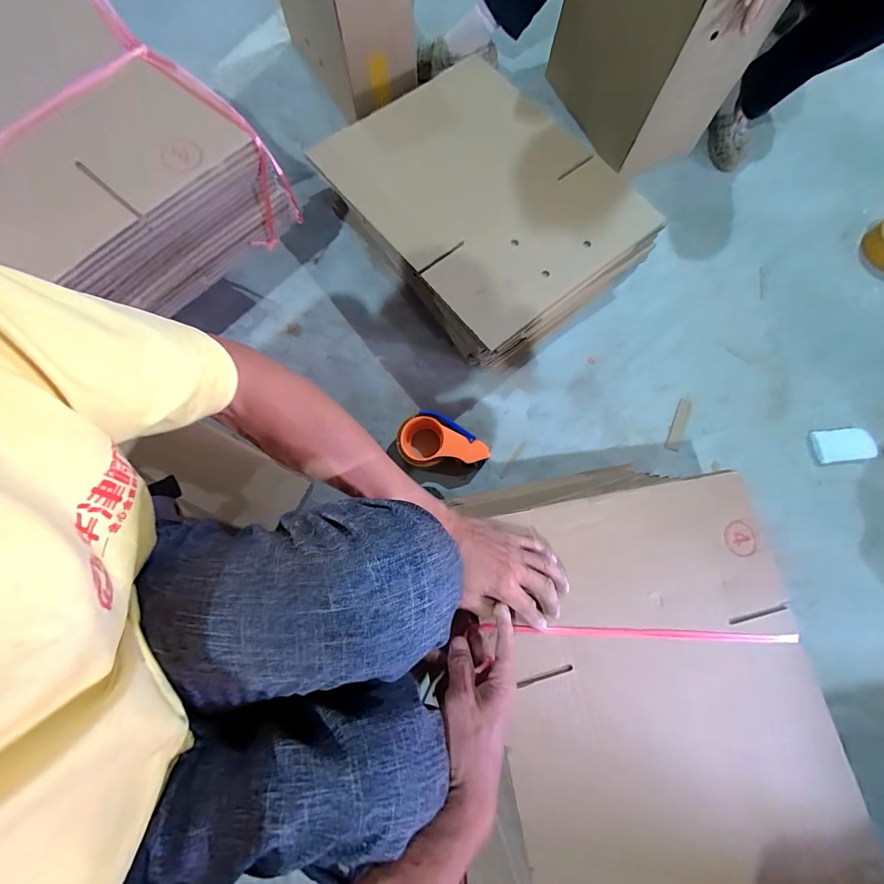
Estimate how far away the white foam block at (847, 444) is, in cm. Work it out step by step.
Endpoints: (810, 449), (876, 442)
Physical size ≈ 12.3 cm
Size in the image = √((876 - 810)² + (449 - 442)²) = 66 px
Focal length ≈ 410 px
Distance from the camera = focal length × physical size / size in the image = 410 × 12.3 / 66 = 76.4 cm
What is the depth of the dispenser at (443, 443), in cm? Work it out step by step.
Endpoints: (398, 452), (489, 448)
Physical size ≈ 16.0 cm
Size in the image = √((489 - 398)² + (452 - 448)²) = 91 px
Distance from the camera = focal length × physical size / size in the image = 410 × 16.0 / 91 = 72.1 cm
